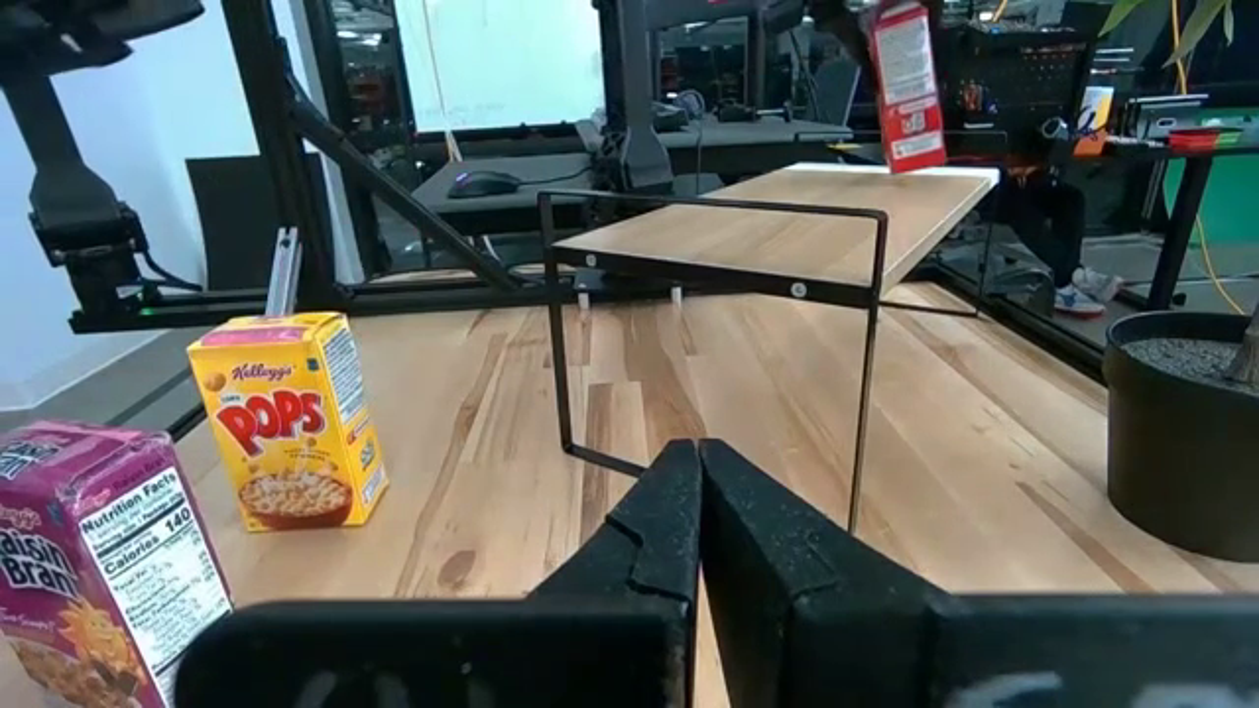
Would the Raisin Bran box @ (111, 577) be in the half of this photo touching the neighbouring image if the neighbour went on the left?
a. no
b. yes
b.
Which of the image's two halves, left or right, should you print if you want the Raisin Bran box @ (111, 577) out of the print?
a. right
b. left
a.
